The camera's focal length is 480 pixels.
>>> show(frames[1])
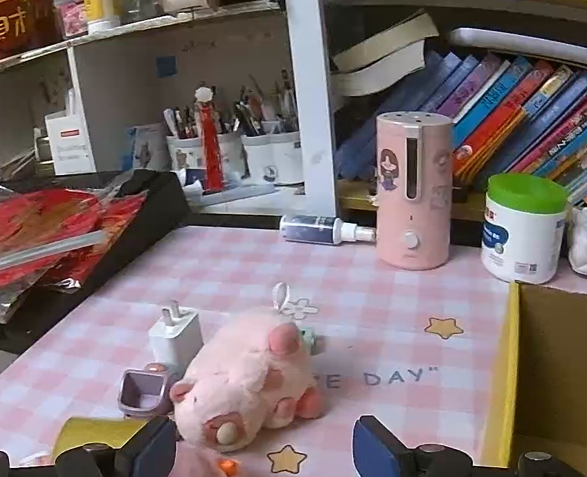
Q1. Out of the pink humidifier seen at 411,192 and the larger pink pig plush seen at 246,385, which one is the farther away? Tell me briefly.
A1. Farther: the pink humidifier

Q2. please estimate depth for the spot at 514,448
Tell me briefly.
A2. The depth is 29 cm.

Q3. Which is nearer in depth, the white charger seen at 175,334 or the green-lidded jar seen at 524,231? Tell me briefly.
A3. The white charger, it seems.

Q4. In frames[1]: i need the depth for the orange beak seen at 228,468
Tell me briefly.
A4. Its depth is about 25 cm.

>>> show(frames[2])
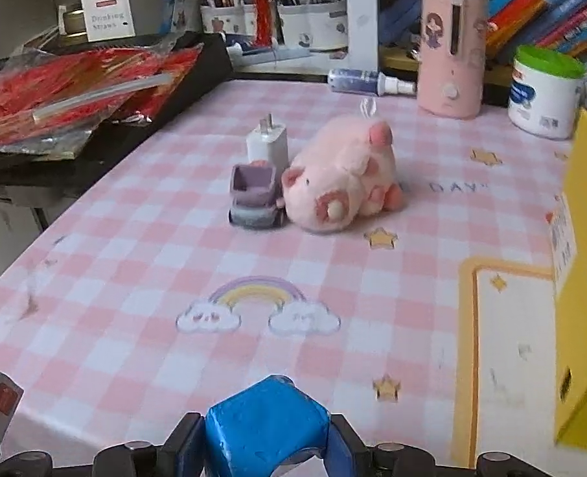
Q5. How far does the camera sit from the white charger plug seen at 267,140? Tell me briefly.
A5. Depth: 43 cm.

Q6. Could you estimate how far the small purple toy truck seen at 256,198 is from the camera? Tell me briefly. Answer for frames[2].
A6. Looks like 38 cm.

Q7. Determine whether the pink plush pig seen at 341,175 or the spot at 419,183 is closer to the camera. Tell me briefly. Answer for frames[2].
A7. It's the pink plush pig seen at 341,175.

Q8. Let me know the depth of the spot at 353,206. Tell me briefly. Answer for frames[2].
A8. Close to 38 cm.

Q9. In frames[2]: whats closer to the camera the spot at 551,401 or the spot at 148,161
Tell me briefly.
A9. The spot at 551,401, I think.

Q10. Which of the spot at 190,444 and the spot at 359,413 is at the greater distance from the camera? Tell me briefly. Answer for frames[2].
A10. The spot at 359,413 is deeper.

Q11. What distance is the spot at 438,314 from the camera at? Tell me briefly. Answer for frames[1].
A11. The depth is 46 cm.

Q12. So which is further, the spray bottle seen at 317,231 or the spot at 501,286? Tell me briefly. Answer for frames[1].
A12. My answer is the spray bottle seen at 317,231.

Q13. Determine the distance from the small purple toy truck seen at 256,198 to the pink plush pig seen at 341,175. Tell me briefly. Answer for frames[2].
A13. Close to 7 cm.

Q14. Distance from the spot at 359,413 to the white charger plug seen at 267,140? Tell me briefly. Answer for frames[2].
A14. I get 26 cm.

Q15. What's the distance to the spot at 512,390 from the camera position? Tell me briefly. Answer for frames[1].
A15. Maybe 18 cm.

